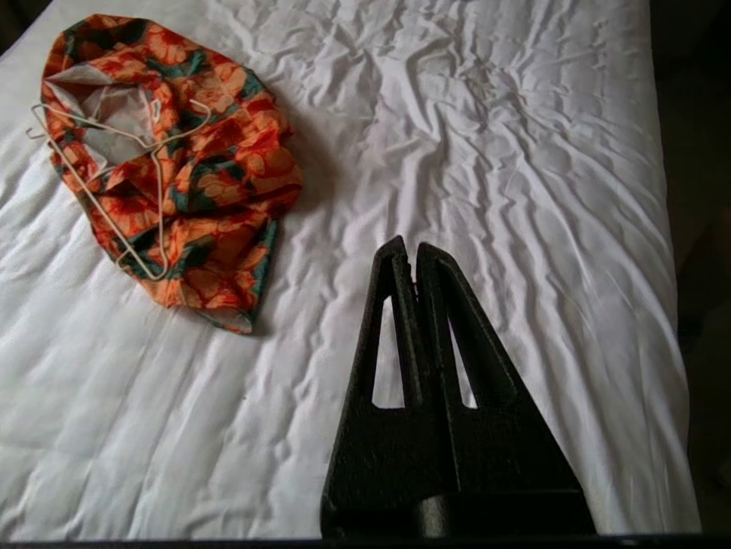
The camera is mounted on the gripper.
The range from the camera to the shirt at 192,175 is 0.65 m.
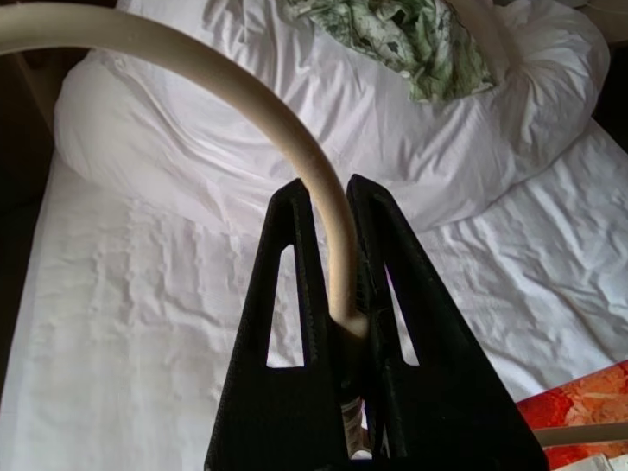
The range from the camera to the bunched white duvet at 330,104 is 0.91 m.
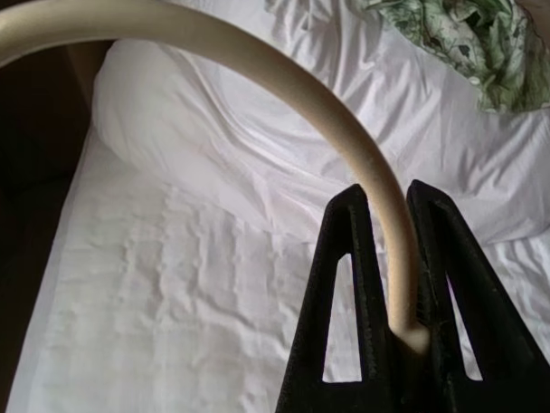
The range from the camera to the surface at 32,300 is 1.85 m.
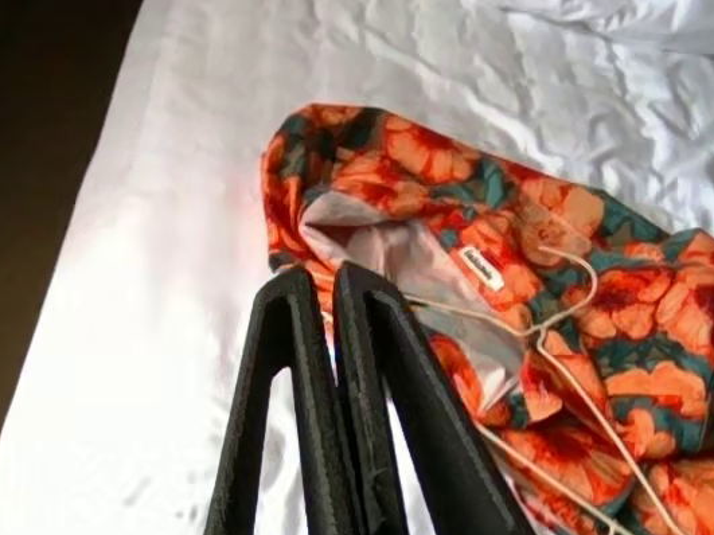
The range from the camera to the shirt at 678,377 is 0.71 m.
